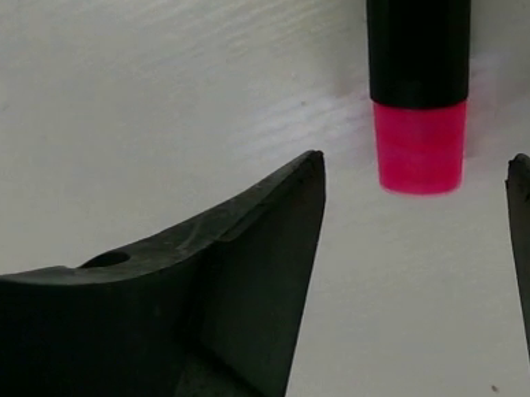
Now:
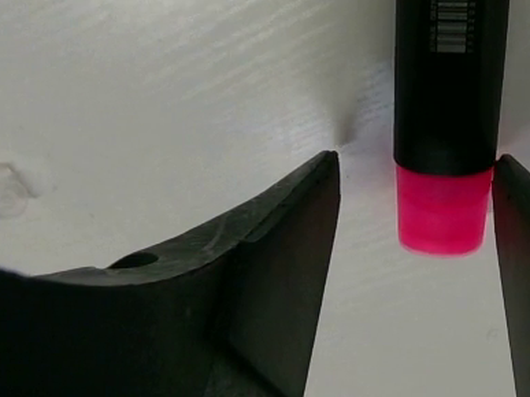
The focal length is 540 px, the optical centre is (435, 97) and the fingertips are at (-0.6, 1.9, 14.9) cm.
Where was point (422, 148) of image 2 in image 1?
[397, 82]
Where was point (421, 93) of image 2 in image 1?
[389, 23]
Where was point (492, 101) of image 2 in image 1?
[459, 36]
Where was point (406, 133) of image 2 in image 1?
[377, 66]
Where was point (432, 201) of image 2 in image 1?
[409, 139]
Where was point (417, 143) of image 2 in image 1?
[391, 77]
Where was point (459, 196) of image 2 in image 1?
[436, 132]
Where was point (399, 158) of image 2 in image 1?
[375, 95]
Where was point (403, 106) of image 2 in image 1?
[375, 37]
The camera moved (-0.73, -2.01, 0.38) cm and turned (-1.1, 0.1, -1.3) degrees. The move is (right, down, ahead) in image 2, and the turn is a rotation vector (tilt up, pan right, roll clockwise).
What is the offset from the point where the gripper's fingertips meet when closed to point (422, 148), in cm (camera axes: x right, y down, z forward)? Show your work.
Same point in image 1: (397, 82)
Lens distortion: small
With the camera's turn undone = (397, 82) rotated by (1.1, -0.1, 1.3) degrees = (396, 71)
Disparity in y = 71 − 148 = -77 px
Pixels from centre = 71 − 97 = -26 px
Depth = (focal length × move down − pixels from centre × move ahead) / disparity = (540 × (-2.01) − (-26) × 0.38) / (-77) = (-1085.4 − (-9.88)) / (-77) = -1075.52 / (-77) = 14.0 cm
Right of the camera = (x − centre x) × depth / focal length = (422 − 435) × 14.0 / 540 = -0.3 cm
Down from the camera = (y − centre y) × depth / focal length = (148 − 97) × 14.0 / 540 = 1.3 cm
From the fingertips = (right, down, depth) − fingertips = (-0.3, 1.3, 14.0) − (-0.6, 1.9, 14.9) = (0.3, -0.6, -0.9) cm
Between the fingers? maybe
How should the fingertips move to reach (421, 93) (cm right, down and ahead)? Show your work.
Same point in image 1: (389, 23)
Lens distortion: small
With the camera's turn undone = (389, 23) rotated by (1.1, -0.1, 1.3) degrees = (390, 11)
Disparity in y = 11 − 93 = -82 px
Pixels from centre = 11 − 97 = -86 px
Depth = (focal length × move down − pixels from centre × move ahead) / disparity = (540 × (-2.01) − (-86) × 0.38) / (-82) = (-1085.4 − (-32.68)) / (-82) = -1052.72 / (-82) = 12.8 cm
Right of the camera = (x − centre x) × depth / focal length = (421 − 435) × 12.8 / 540 = -0.3 cm
Down from the camera = (y − centre y) × depth / focal length = (93 − 97) × 12.8 / 540 = -0.1 cm
From the fingertips = (right, down, depth) − fingertips = (-0.3, -0.1, 12.8) − (-0.6, 1.9, 14.9) = (0.3, -2.0, -2.1) cm
Between the fingers? no
